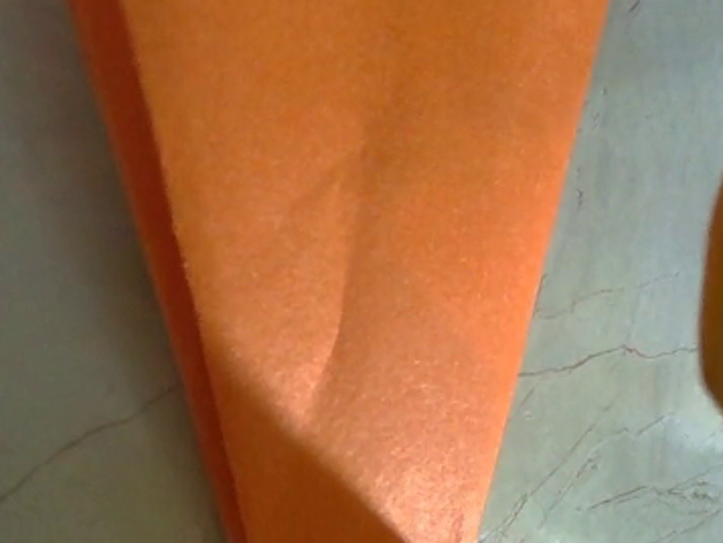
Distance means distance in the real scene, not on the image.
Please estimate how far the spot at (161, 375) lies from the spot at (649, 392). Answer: 8.4 centimetres
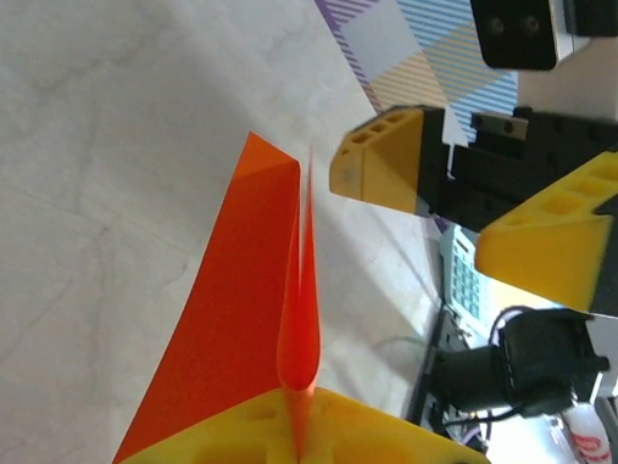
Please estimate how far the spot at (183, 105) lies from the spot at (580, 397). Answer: 40.6 centimetres
